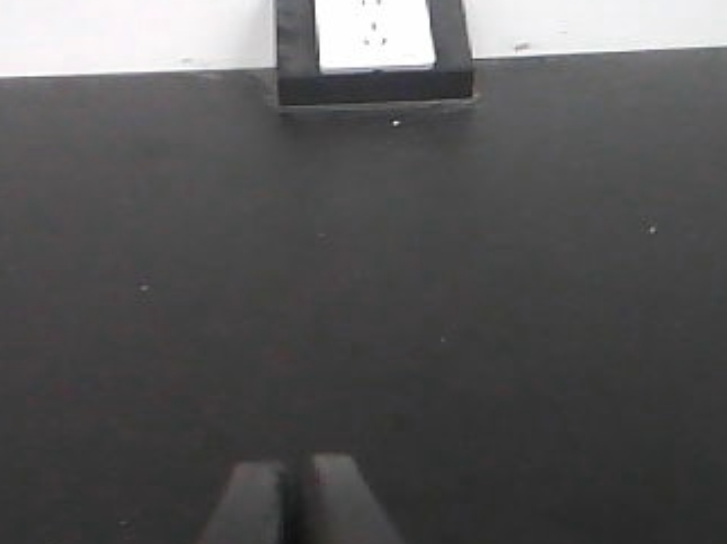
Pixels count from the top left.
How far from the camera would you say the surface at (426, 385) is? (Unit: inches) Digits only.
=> 20.5
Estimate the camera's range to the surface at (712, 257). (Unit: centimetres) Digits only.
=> 62.8
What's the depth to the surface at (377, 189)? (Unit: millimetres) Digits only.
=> 705
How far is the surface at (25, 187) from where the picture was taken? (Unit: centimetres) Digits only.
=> 70.9
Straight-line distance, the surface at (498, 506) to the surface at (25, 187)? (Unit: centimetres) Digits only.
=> 40.4
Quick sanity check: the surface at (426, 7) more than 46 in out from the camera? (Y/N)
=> N.
